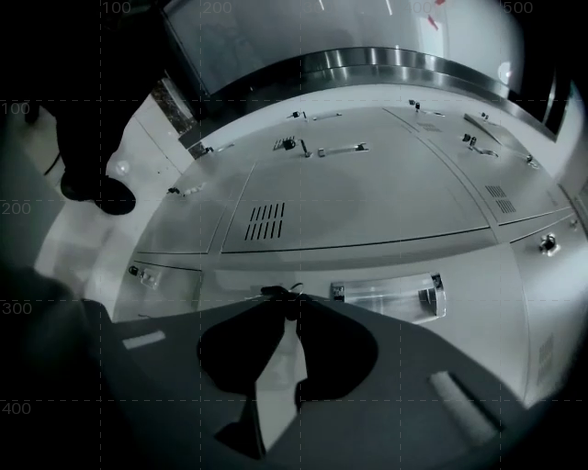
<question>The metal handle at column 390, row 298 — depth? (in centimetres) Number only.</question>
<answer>12.3</answer>
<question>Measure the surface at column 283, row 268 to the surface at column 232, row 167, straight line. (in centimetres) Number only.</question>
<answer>34.9</answer>
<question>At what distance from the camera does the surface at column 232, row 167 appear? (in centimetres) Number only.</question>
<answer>36.9</answer>
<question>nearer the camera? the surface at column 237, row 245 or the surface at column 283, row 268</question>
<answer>surface at column 283, row 268</answer>
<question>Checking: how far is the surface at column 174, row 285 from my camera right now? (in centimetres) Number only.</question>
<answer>20.5</answer>
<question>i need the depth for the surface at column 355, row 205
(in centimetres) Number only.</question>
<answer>19.3</answer>
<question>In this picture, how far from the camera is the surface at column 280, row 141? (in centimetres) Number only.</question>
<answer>37.0</answer>
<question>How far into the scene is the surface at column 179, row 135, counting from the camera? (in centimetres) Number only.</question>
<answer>51.9</answer>
